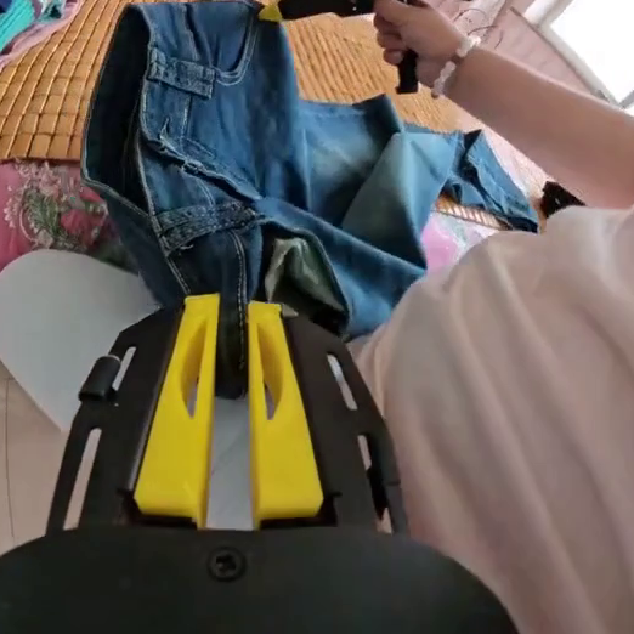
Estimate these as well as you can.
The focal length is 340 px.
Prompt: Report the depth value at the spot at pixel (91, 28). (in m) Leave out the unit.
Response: 0.392

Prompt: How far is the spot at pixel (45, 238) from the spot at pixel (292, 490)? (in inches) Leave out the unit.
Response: 15.4

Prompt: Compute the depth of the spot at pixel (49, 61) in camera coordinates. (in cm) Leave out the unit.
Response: 33.1

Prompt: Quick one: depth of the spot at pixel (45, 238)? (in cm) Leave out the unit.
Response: 29.3

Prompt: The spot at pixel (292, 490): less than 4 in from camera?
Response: yes

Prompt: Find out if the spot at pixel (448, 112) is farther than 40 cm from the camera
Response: yes

